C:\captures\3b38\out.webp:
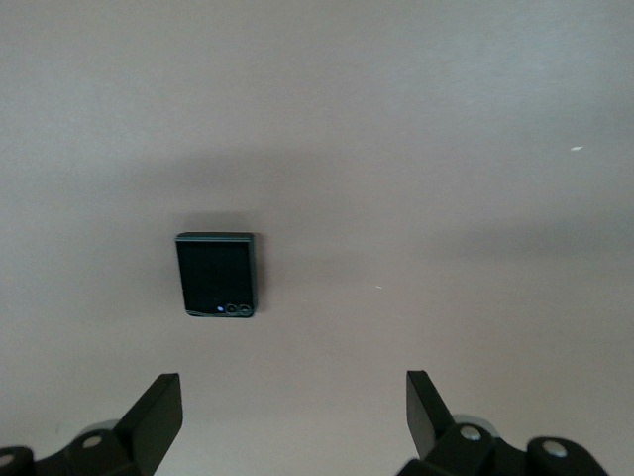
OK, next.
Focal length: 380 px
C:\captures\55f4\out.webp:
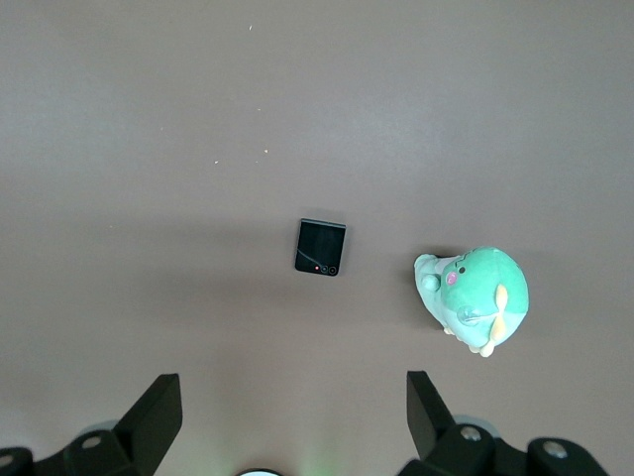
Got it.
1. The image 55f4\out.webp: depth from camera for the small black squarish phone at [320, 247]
Roughly 612 mm from the viewpoint.
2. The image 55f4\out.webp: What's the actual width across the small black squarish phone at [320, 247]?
roughly 71 mm
